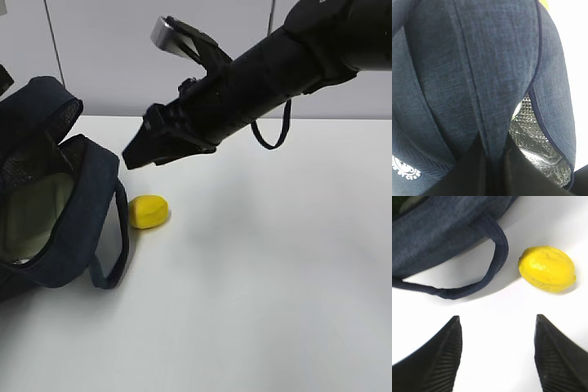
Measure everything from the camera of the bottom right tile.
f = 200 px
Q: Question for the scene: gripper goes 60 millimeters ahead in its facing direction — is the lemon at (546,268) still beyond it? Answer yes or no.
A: yes
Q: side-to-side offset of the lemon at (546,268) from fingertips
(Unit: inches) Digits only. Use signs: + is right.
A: +2.6
